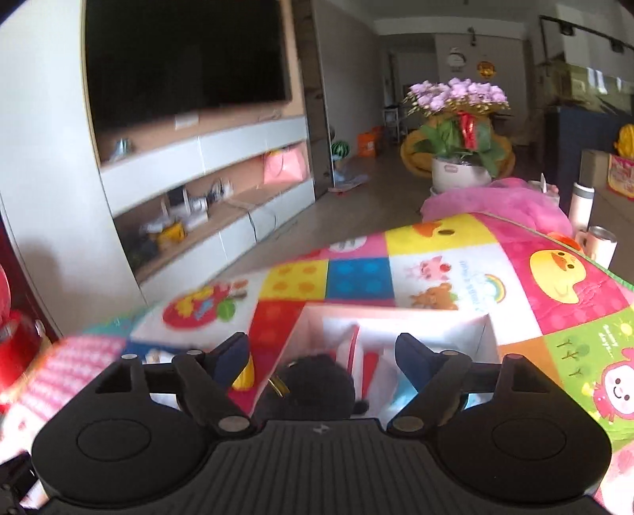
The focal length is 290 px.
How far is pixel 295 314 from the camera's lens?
0.387m

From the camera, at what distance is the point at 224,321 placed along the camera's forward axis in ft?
1.269

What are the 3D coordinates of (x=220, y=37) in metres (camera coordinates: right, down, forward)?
(-0.599, -1.363, 1.290)

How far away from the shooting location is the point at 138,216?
1.290 m

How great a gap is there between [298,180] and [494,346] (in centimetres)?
211.0

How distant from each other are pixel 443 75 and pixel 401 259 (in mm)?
5314

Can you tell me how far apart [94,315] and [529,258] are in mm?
1354

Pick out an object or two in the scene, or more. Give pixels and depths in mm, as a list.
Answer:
- pink box (396,317): 281 mm
- blanket (555,285): 337 mm

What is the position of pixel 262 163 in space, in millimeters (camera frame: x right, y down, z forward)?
(-447, -786, 2131)

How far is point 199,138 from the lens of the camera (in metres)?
1.287

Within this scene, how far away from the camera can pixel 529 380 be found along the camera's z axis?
0.220 ft

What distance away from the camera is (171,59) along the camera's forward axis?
1079mm

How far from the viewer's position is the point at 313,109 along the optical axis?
2.238 m

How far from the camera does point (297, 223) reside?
2.026 metres

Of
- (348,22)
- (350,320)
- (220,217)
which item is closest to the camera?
(350,320)

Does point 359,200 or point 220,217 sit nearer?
point 220,217

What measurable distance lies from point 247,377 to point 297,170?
2.036 m
